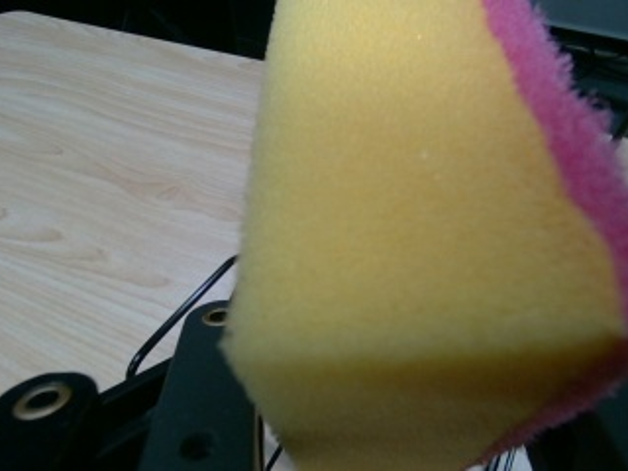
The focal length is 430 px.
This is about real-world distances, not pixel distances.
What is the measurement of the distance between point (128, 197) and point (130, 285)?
2.94 inches

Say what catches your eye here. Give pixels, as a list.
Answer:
- sponge [434,258]

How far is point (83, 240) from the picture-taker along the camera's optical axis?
0.879 ft

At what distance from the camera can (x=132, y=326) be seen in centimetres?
22.5

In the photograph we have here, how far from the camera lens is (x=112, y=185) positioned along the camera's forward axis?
0.300 m

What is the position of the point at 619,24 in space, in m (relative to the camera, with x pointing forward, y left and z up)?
(1.186, -0.892, 0.617)

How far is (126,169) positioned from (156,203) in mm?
46

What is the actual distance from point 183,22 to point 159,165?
1324 millimetres

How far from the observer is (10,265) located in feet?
0.850

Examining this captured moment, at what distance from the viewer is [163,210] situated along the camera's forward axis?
0.917ft

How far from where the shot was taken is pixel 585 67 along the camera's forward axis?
5.052 ft

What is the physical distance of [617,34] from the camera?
1203 millimetres

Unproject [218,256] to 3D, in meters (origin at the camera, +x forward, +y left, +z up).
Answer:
(0.251, 0.055, -0.012)

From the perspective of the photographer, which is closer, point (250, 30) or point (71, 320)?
point (71, 320)

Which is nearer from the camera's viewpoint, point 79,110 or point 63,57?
point 79,110

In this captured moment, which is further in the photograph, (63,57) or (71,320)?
(63,57)

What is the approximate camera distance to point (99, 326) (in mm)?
227
